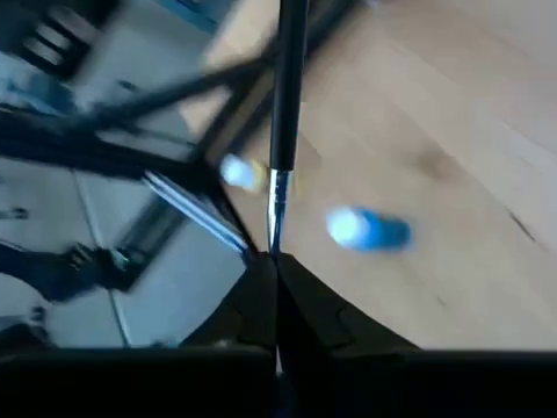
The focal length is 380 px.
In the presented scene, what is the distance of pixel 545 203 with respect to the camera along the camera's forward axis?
1.020 feet

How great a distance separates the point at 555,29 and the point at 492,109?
0.232ft

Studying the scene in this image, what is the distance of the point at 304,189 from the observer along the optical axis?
455 mm

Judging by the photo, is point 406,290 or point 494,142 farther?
point 406,290

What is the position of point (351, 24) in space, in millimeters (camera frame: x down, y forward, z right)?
(-211, 441, 82)

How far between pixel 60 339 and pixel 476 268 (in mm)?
3107

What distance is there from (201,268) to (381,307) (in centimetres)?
149.0

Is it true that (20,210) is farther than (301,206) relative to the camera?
Yes

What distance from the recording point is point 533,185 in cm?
31.7

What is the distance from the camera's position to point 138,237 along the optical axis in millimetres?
642

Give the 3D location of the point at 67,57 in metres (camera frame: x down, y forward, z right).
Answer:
(-0.078, 0.184, -0.109)

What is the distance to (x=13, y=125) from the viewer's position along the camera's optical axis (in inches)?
13.41

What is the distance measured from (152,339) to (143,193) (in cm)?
83.3

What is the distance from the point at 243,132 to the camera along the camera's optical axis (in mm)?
512

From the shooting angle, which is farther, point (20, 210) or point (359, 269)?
point (20, 210)

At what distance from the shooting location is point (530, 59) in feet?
1.08

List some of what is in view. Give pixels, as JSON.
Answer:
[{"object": "silver ferrule", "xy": [275, 208]}, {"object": "thin dark brush", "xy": [284, 105]}]

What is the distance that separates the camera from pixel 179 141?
0.56 metres
